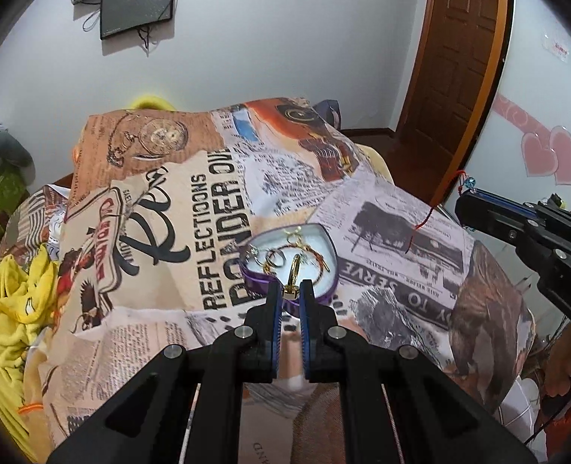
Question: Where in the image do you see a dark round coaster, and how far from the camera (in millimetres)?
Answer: I can't tell, because I don't see any dark round coaster.

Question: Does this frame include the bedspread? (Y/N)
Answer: Y.

